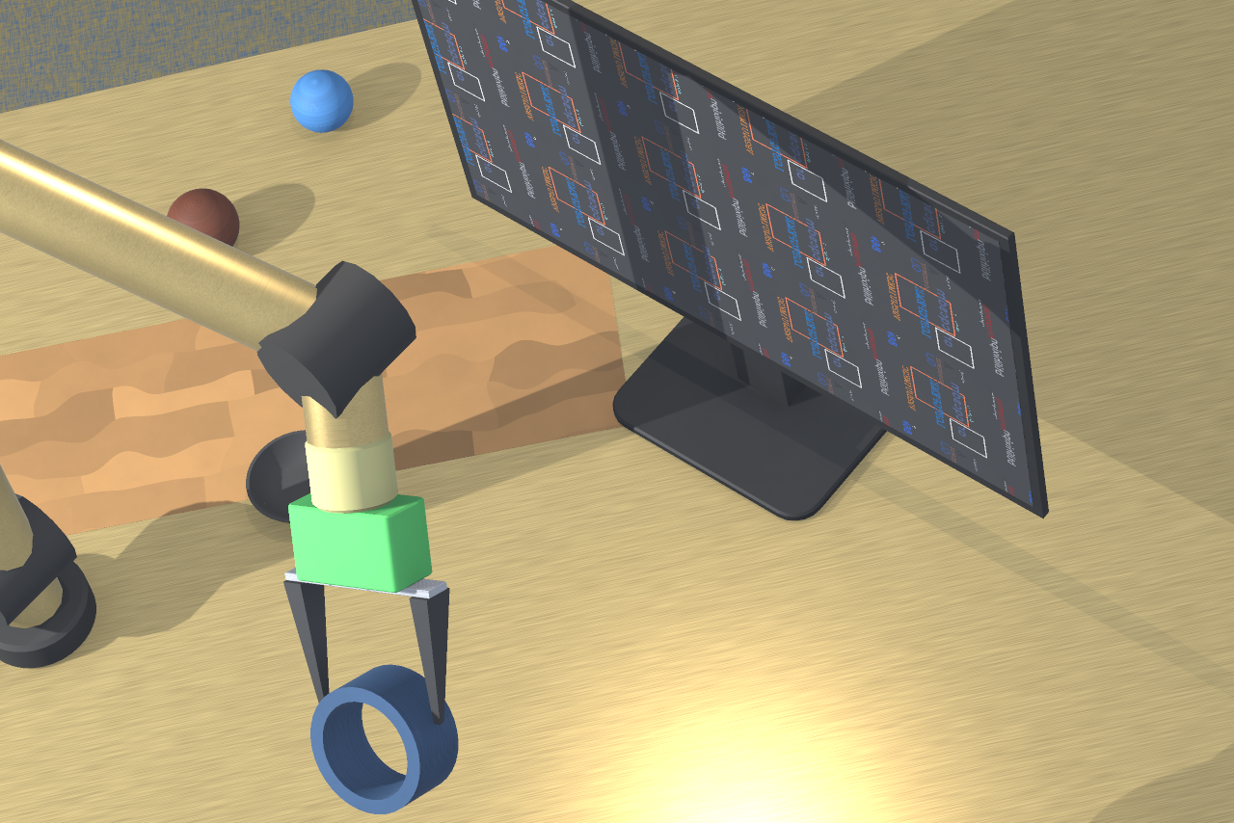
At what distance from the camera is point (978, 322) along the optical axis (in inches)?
118.57

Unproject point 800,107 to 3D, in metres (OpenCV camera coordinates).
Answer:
(0.167, -0.276, 3.581)

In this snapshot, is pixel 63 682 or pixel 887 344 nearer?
pixel 887 344

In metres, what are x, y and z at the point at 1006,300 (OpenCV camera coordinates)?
(0.292, -0.084, 2.955)

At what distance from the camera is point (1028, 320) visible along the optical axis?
3.409 meters

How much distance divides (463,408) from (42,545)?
0.397 meters

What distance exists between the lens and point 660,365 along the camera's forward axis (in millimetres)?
3430

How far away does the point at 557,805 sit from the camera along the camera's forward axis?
3.211 metres

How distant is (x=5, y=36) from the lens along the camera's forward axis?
503.5 centimetres

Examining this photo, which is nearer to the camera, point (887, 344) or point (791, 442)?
point (887, 344)

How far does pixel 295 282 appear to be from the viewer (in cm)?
276.9

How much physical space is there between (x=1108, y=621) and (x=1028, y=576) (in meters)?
0.079

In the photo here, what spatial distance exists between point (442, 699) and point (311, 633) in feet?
0.373

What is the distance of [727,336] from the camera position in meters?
3.336

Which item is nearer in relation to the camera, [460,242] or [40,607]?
[40,607]

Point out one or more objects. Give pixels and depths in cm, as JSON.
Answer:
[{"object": "monitor", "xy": [749, 256], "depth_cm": 319.1}]

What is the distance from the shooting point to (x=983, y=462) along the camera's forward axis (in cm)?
318.7

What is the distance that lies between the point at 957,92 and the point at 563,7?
1.958ft
